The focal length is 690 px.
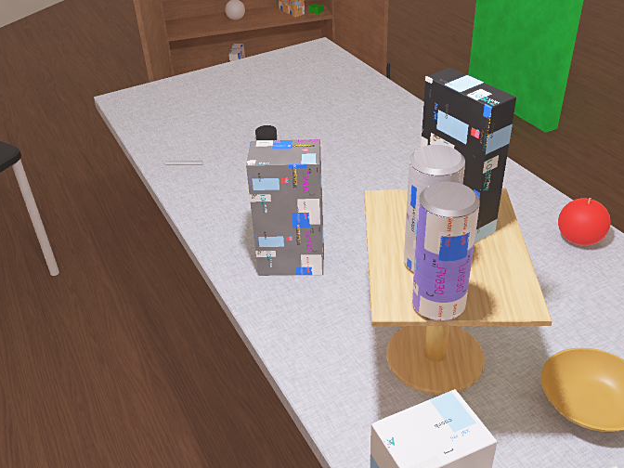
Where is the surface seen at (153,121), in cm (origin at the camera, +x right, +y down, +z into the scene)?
(-32.6, -23.3, 141.5)

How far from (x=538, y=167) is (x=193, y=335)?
1441mm

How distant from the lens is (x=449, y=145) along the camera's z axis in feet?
2.44

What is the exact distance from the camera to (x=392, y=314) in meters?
0.69

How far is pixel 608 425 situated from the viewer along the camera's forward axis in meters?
0.79

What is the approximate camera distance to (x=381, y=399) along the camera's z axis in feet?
2.74

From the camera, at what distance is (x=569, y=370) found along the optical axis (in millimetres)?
847

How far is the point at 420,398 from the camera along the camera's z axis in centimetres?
83.5

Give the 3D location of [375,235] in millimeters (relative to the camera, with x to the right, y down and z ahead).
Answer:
(73, 2, 795)

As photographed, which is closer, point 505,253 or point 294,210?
point 505,253

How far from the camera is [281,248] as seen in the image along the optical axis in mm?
988

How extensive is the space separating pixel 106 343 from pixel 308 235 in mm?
1200

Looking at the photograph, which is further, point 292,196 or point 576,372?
point 292,196

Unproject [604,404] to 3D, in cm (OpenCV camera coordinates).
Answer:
(33.9, 19.8, 81.6)

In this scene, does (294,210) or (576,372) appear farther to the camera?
(294,210)

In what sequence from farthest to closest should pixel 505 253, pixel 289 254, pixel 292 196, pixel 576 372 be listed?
1. pixel 289 254
2. pixel 292 196
3. pixel 576 372
4. pixel 505 253

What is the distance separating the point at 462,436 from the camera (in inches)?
24.06

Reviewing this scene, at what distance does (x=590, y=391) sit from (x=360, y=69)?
951 mm

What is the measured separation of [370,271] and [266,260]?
0.944 ft

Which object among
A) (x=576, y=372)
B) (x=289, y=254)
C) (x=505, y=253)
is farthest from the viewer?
(x=289, y=254)

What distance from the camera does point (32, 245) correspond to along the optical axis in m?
2.35

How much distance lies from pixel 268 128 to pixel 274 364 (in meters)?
0.57

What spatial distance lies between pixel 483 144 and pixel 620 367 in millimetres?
342
